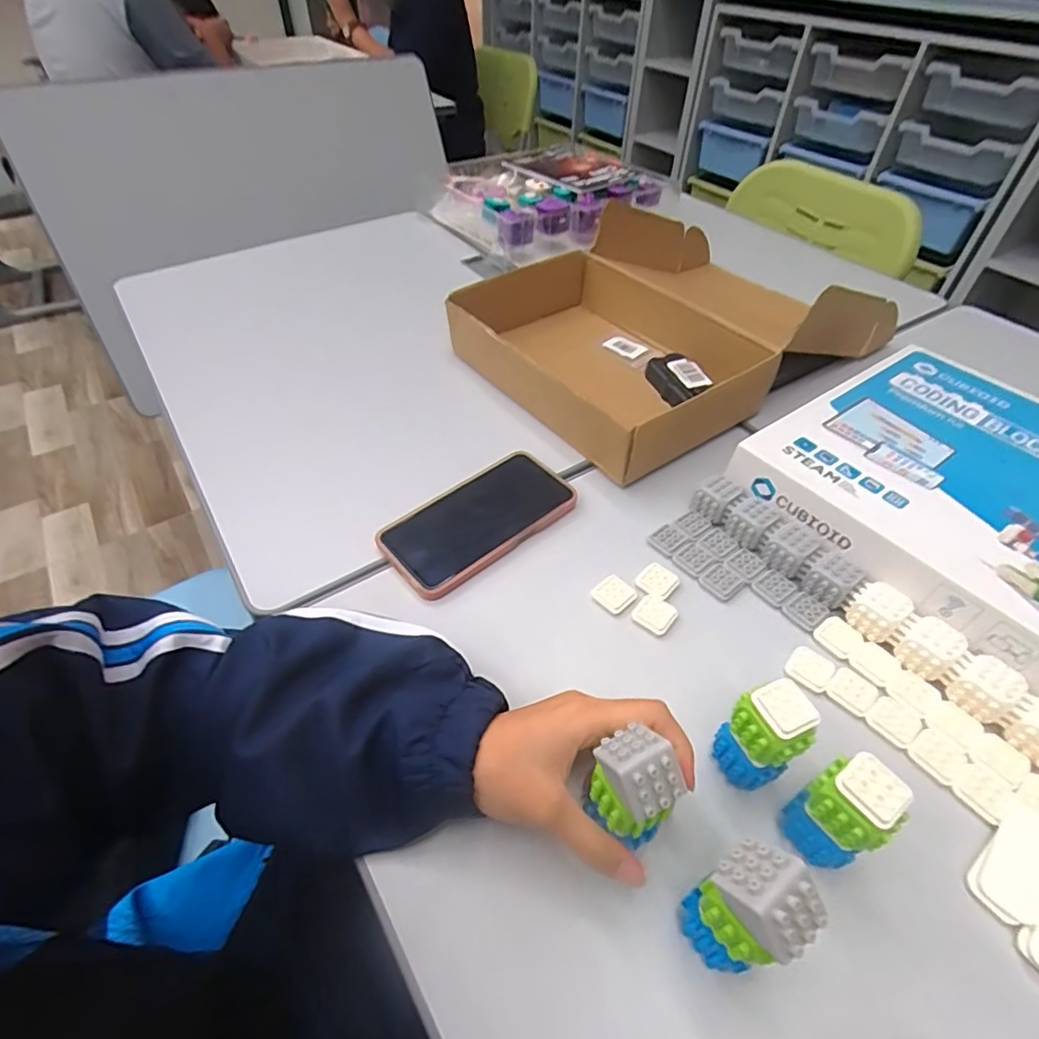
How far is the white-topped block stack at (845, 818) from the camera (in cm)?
29.5
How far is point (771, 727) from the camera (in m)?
0.309
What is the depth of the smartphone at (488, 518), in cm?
49.0
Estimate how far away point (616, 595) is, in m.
0.433
